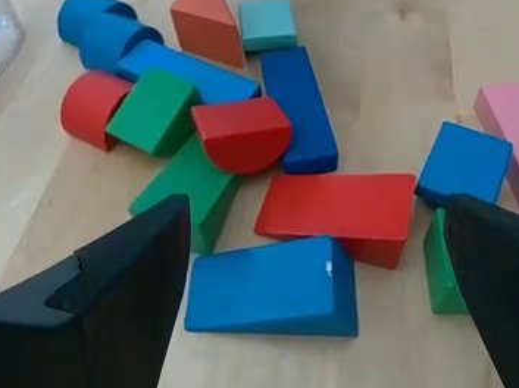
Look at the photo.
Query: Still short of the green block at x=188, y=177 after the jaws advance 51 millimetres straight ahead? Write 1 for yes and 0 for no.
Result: 1
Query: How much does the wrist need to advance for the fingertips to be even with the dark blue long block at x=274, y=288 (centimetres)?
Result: about 4 centimetres
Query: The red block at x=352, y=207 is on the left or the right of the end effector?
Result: right
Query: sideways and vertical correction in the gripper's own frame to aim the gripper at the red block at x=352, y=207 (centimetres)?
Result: right: 2 centimetres; down: 3 centimetres
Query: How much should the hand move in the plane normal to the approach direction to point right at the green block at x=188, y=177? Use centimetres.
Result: left: 4 centimetres; down: 3 centimetres
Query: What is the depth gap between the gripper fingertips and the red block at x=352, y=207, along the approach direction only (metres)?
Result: about 0.07 metres
